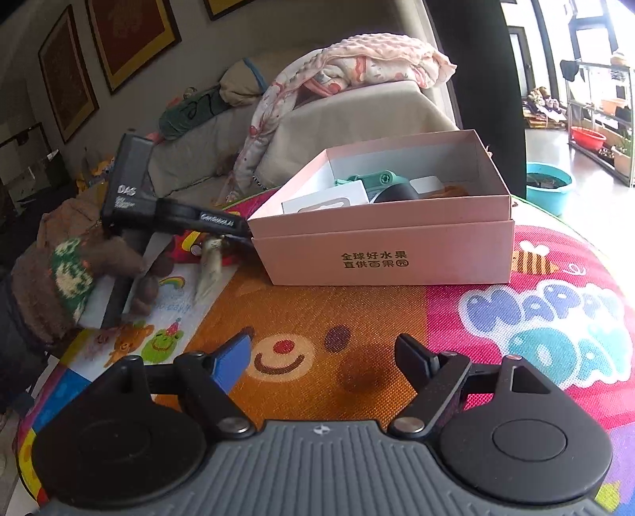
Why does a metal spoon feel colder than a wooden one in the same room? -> Metal conducts heat away from your hand faster than wood does.
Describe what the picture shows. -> Black gripper jaws reach over a colourful cartoon mat holding an open pink box of small items, with another black gripper device held at the left and a sofa behind.
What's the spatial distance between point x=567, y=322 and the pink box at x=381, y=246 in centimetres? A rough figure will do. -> ~14 cm
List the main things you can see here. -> Pink box, black grippers, colourful cartoon mat, sofa, blanket, framed pictures, blue basin, shelf rack
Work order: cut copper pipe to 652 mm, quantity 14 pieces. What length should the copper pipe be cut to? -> 652 mm
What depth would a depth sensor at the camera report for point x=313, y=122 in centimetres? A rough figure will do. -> ~45 cm
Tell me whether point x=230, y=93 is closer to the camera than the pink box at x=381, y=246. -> No
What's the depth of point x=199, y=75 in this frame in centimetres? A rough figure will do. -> ~116 cm
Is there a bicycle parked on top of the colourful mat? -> No, there isn't.
